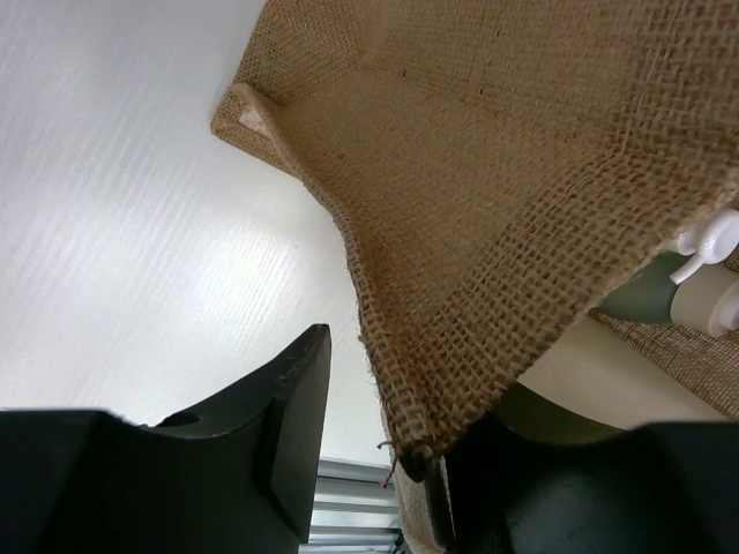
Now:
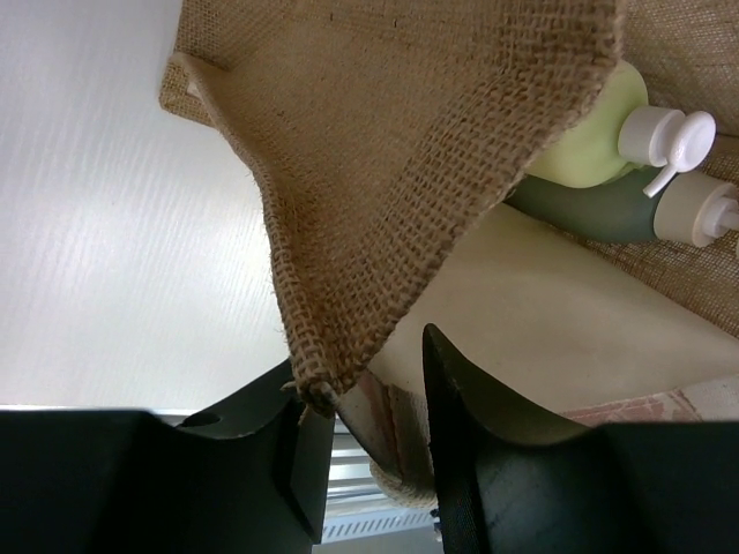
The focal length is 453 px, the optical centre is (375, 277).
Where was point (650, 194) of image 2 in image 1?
[677, 281]
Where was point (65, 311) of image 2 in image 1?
[76, 317]
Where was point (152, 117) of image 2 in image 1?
[201, 140]
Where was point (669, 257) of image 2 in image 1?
[681, 342]
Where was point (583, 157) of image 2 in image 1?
hidden
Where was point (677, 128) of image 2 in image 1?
[708, 222]
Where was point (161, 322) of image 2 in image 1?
[169, 341]
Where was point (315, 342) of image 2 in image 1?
moved
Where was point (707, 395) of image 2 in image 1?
hidden
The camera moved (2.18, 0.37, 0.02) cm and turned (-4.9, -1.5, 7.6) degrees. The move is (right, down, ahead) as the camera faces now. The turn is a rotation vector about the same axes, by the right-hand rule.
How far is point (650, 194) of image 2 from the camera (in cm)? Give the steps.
Same point in image 1: (677, 281)
Lens distortion: small
With the camera's turn undone = (677, 281) rotated by (4.9, 1.5, -7.6) degrees = (692, 200)
Disparity in x = 692 - 650 = 42 px
Pixels from centre = 692 - 375 = 317 px
Depth = (focal length * move right - pixels from centre * move ahead) / disparity = (453 * 2.18 - 317 * 0.02) / 42 = (987.54 - 6.34) / 42 = 981.2 / 42 = 23.4 cm
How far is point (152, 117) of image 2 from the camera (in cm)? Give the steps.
Same point in image 1: (201, 140)
Lens distortion: small
With the camera's turn undone = (201, 140) rotated by (4.9, 1.5, -7.6) degrees = (190, 122)
Disparity in x = 190 - 152 = 38 px
Pixels from centre = 190 - 375 = -185 px
Depth = (focal length * move right - pixels from centre * move ahead) / disparity = (453 * 2.18 - (-185) * 0.02) / 38 = (987.54 - (-3.7)) / 38 = 991.24 / 38 = 26.1 cm
